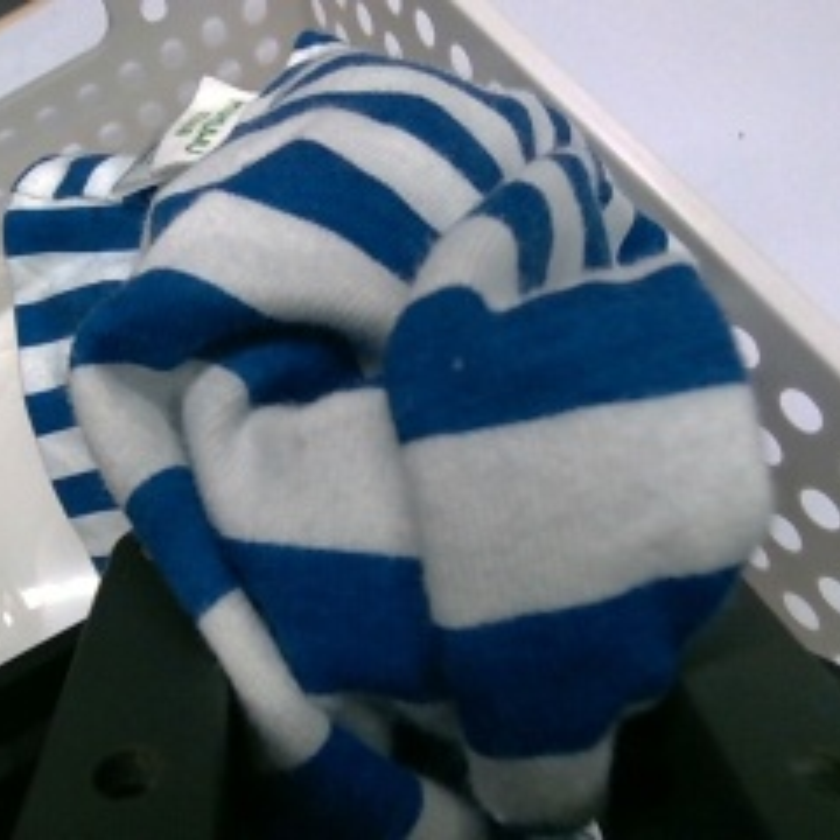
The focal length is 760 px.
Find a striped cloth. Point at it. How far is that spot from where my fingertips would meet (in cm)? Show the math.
Where the fingertips would meet: pixel (383, 470), depth: about 11.4 cm
Striped cloth: pixel (414, 393), depth: about 5.6 cm
Ahead = object depth - fingertip depth = 5.6 - 11.4 = -5.8 cm
Right of the fingertips: about -0.3 cm
Down from the fingertips: about -0.9 cm
Straight-line distance = sqrt(ahead^2 + right^2 + down^2) = sqrt((-5.8)^2 + (-0.3)^2 + (-0.9)^2) = 5.9 cm
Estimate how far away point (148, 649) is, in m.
0.069
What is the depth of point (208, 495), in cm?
6.7
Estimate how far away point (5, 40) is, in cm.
22.3
